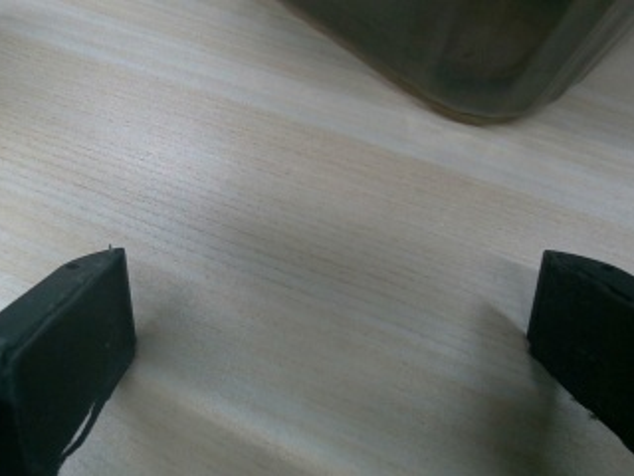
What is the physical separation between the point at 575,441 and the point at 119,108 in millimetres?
146

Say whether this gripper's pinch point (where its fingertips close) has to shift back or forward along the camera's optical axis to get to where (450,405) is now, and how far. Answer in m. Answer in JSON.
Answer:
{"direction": "back", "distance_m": 0.018}

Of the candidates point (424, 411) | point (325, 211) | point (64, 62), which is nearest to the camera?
point (424, 411)

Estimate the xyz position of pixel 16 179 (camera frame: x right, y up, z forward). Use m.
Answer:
(-0.084, 0.016, 0.115)

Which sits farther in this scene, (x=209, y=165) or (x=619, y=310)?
(x=209, y=165)

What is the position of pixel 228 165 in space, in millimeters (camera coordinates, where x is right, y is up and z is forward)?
(-25, 20, 121)

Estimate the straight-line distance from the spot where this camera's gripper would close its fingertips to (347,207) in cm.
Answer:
1.6

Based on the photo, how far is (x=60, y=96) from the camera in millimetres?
130

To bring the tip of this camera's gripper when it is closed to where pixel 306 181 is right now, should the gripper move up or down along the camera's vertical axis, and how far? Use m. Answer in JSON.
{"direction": "up", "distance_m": 0.022}

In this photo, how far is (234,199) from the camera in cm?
11.6

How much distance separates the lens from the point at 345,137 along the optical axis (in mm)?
127

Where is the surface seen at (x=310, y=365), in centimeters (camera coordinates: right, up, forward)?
(-0.2, -2.9, 9.7)

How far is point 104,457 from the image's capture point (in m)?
0.086

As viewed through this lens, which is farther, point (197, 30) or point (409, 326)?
point (197, 30)

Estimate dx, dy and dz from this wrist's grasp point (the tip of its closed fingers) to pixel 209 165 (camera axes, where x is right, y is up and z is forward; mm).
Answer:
(-33, 27, 8)

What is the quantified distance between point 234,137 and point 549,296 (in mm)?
90

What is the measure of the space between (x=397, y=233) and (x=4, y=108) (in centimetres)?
12.4

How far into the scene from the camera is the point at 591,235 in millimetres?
116

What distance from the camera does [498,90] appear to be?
12.2 cm

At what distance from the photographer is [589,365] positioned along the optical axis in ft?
0.246

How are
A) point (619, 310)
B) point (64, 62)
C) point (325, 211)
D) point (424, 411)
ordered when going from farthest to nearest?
1. point (64, 62)
2. point (325, 211)
3. point (424, 411)
4. point (619, 310)

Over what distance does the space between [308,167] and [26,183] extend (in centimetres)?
7.9

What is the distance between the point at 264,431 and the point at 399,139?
86 millimetres

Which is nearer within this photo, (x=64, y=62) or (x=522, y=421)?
(x=522, y=421)

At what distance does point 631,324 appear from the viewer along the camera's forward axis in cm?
6.6

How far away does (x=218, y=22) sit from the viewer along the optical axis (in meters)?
0.148
